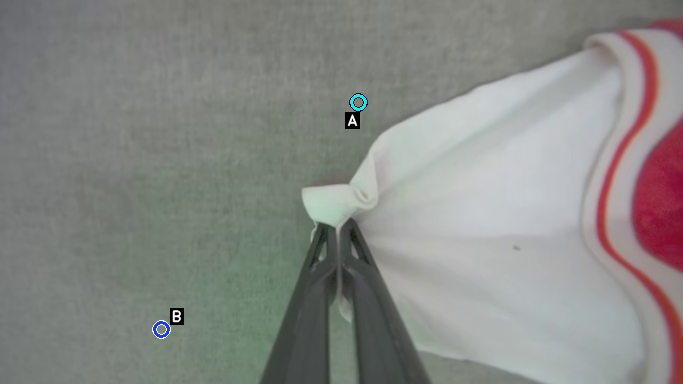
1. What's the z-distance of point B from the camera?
about 11.0 centimeters
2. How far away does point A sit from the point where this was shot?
about 8.7 centimeters
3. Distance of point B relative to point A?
about 12.3 centimeters
